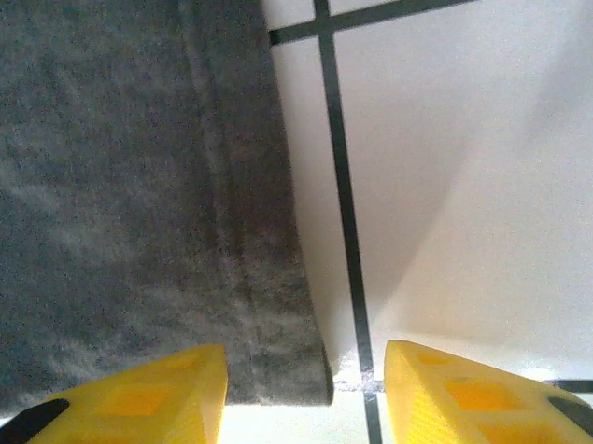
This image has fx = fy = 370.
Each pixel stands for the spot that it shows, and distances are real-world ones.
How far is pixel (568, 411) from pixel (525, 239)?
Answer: 4.4 cm
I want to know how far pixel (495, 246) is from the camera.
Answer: 9.3 cm
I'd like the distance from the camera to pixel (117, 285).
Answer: 11.7 cm
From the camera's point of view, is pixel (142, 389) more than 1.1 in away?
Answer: yes
